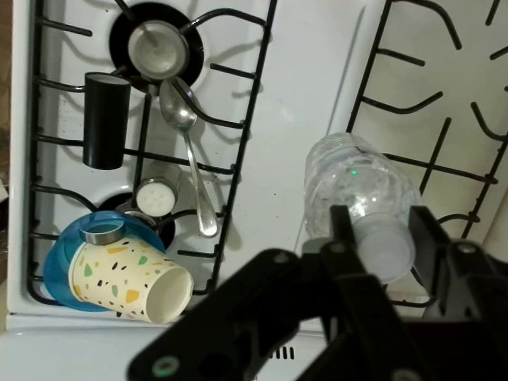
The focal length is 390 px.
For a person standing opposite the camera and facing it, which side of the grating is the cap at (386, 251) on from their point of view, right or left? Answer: Left
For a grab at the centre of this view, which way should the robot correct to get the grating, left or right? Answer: Left
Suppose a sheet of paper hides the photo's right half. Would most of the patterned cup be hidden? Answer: No
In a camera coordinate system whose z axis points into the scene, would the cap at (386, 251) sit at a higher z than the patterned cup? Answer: No
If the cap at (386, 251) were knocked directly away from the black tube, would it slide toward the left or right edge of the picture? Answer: Right
